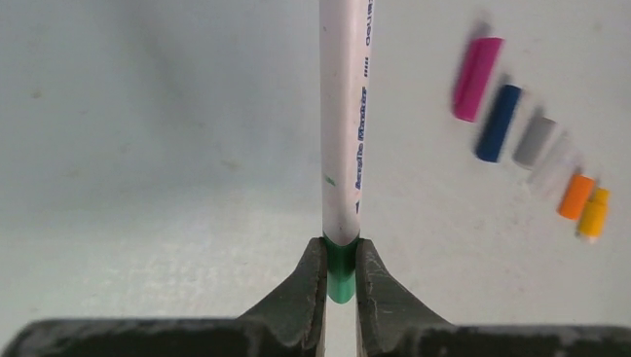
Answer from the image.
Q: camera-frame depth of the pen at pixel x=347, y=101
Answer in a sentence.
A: It's roughly 4.2 inches from the lens.
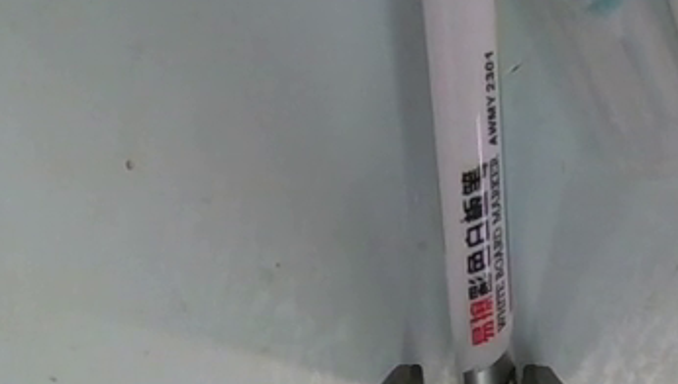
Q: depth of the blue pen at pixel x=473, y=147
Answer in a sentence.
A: It's roughly 4.8 inches from the lens.
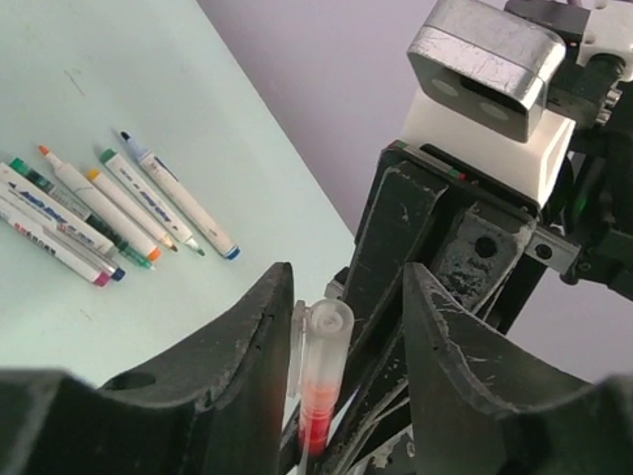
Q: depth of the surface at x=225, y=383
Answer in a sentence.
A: It's roughly 3.0 inches from the lens.
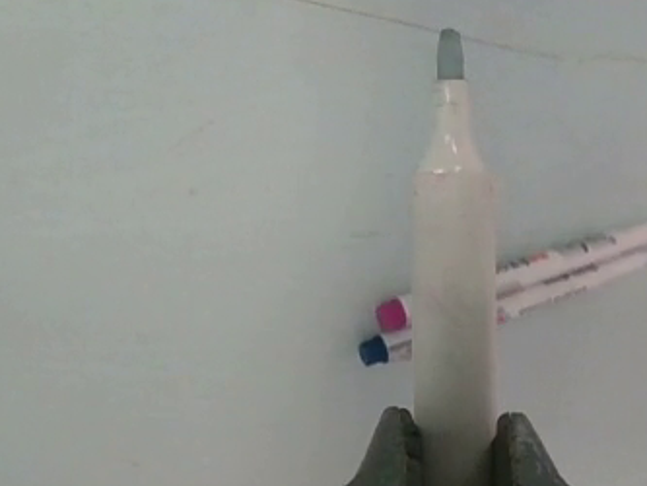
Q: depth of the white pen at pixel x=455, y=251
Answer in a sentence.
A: It's roughly 4.8 inches from the lens.
